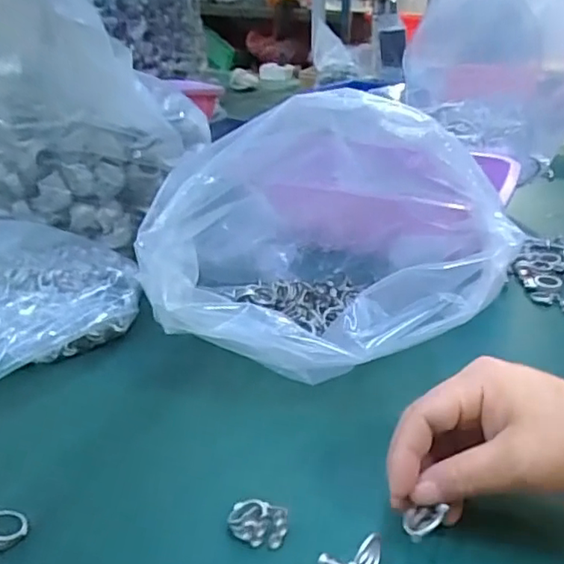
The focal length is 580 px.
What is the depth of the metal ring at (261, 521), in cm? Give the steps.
Opposite edges: (226, 524), (288, 524)
Real size ≈ 3.2 cm
Size in the image = 288 - 226 = 62 px
Distance = focal length · real size / size in the image = 580 · 3.2 / 62 = 29.9 cm
